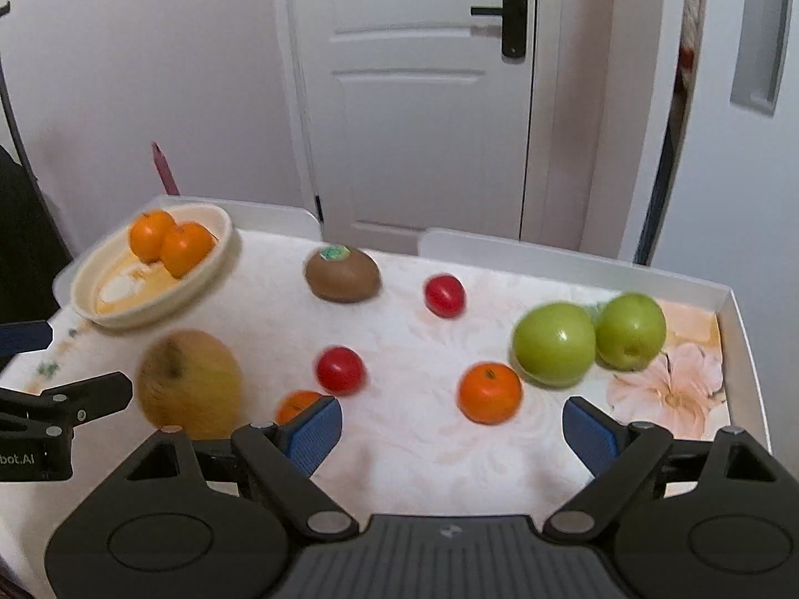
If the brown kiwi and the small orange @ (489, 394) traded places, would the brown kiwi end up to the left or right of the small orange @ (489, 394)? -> Right
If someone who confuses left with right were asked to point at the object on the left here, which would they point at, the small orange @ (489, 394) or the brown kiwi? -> The small orange
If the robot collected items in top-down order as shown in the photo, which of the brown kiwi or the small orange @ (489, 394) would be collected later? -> The small orange
